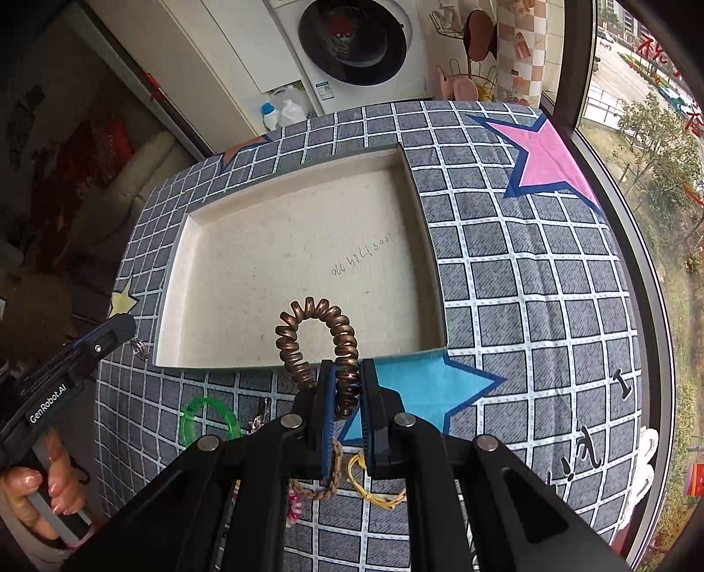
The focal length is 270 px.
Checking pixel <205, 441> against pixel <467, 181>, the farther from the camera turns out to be pixel <467, 181>.
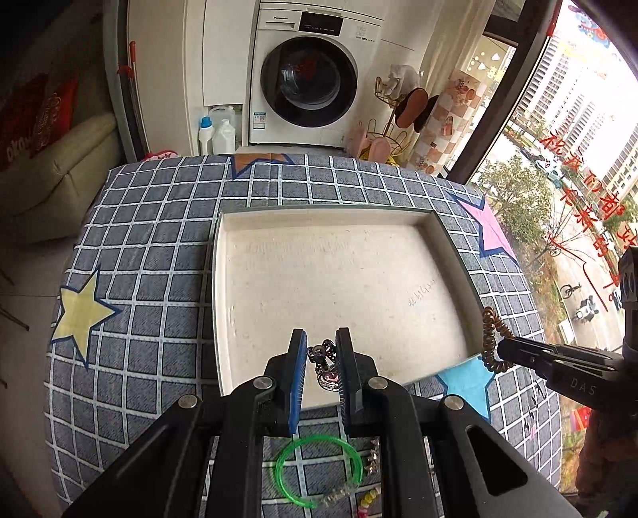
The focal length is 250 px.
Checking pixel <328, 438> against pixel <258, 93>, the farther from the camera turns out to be pixel <258, 93>.
